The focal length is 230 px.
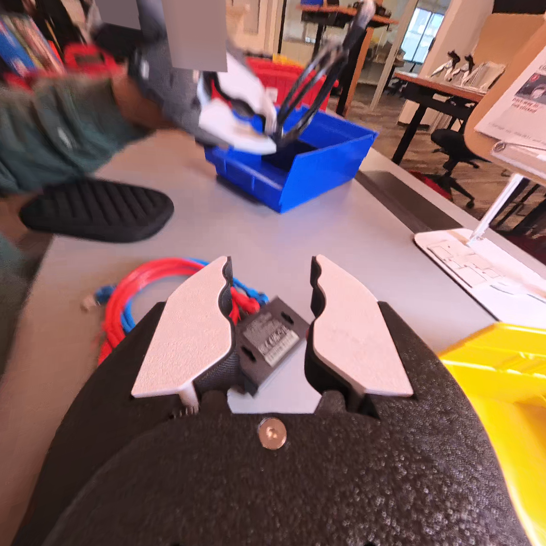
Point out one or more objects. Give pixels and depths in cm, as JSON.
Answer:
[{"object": "black switch", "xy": [270, 339], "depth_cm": 21.1}, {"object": "blue bin", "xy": [310, 165], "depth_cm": 36.2}]

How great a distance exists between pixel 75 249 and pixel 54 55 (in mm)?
1108

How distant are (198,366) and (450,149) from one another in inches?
107.25

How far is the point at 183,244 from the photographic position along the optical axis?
322 millimetres

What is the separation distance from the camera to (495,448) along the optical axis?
19.8 centimetres

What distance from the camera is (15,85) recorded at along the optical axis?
680 mm

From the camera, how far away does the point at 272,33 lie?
4.939 m

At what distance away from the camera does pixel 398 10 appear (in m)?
4.323

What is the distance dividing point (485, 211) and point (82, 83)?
3.137 m

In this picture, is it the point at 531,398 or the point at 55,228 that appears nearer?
the point at 531,398

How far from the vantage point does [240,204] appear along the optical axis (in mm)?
411

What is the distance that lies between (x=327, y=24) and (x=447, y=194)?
244.5 centimetres

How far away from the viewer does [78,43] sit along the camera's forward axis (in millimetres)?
2722

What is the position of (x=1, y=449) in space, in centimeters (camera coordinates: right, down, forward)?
(-18.8, 12.2, 15.9)

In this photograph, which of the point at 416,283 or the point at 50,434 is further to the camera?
the point at 416,283

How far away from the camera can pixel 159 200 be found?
13.81 inches

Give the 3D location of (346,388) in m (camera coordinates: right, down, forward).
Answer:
(0.021, 0.032, 0.064)

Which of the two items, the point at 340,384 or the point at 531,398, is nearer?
the point at 340,384
